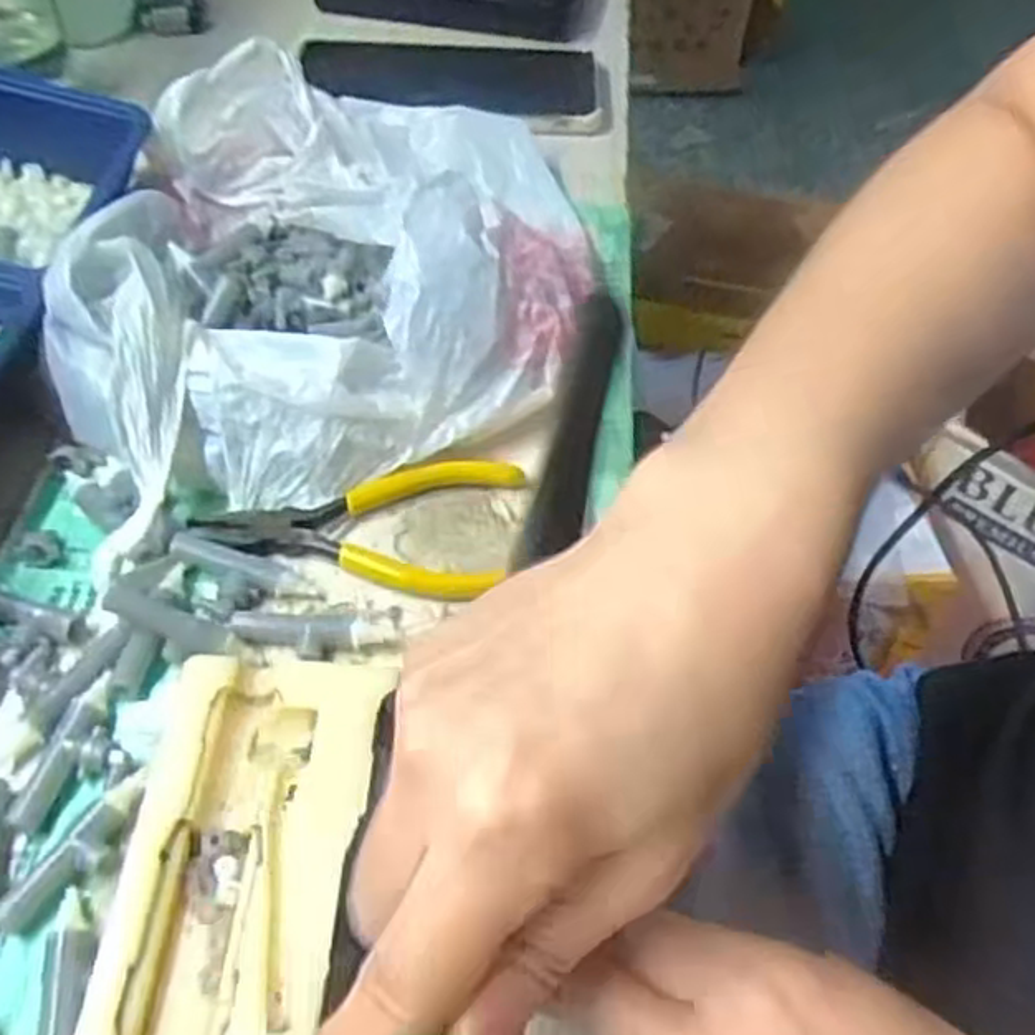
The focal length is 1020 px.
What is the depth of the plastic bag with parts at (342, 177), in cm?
40.1
